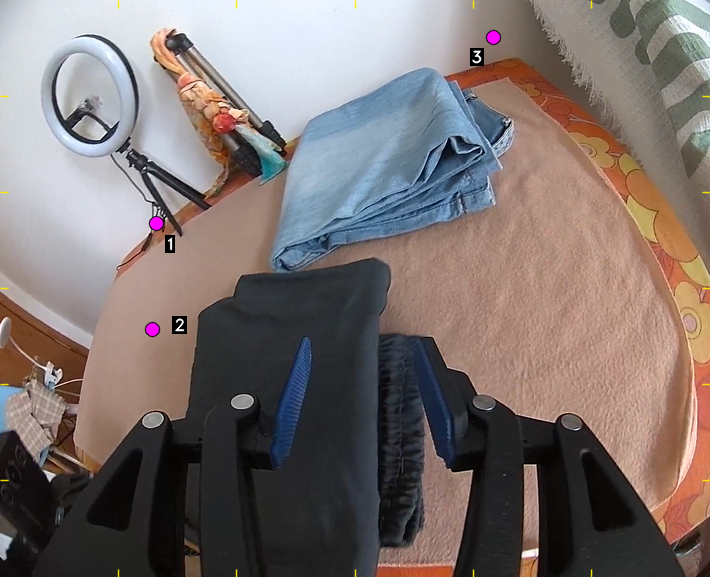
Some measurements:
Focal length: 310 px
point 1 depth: 24.3 inches
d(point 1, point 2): 12.3 inches
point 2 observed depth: 17.5 inches
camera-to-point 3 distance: 13.3 inches
